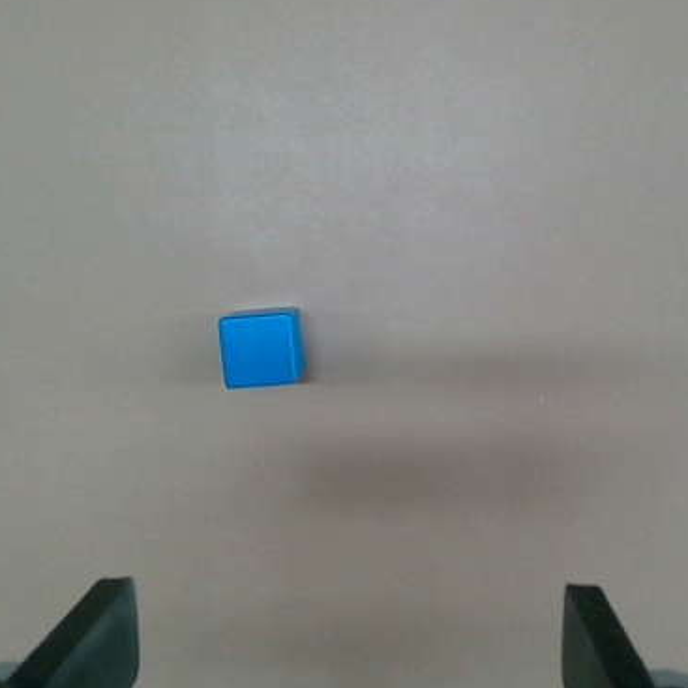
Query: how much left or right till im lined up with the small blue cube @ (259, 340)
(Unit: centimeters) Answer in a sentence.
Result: The lateral offset of the small blue cube @ (259, 340) from the gripper fingertips is 8.5 cm to the left.
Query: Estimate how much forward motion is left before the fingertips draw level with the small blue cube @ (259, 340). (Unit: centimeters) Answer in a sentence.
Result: The small blue cube @ (259, 340) lies ahead of the gripper tips, along the gripper axis, by 33.9 cm.
